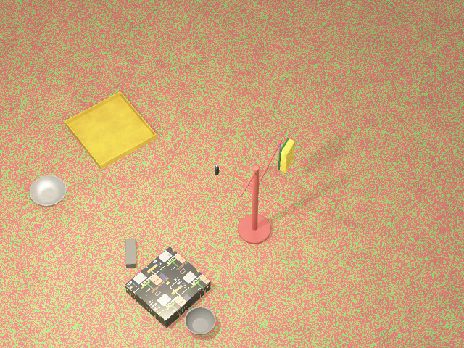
**Question:** Guess how far the sponge seen at <286, 155> is from the lens. (in feet) A rough figure will do. Digits only.
**Answer:** 12

**Question:** how far away is the spot at pixel <135, 254> from the camera in this shot
(in feet) A rough figure will do. Digits only.
**Answer:** 12

**Question:** Tell me the distance from the viewpoint to the box seen at <167, 286>. (in feet) A rough figure will do. Digits only.
**Answer:** 12

**Question:** Guess how far the bowl seen at <199, 320> is from the lens. (in feet) A rough figure will do. Digits only.
**Answer:** 12

**Question:** Depth to the block seen at <130, 252>, please. (in feet) A rough figure will do. Digits only.
**Answer:** 12

**Question:** Could you estimate how far the spot at pixel <419, 143> is from the camera in feet? A rough figure will do. Digits only.
**Answer:** 13

